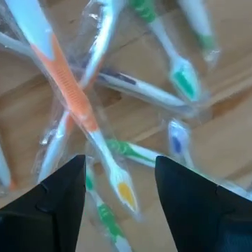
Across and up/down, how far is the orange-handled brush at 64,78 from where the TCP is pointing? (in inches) 1.2 left and 1.5 up
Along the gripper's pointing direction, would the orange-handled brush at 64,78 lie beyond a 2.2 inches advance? no
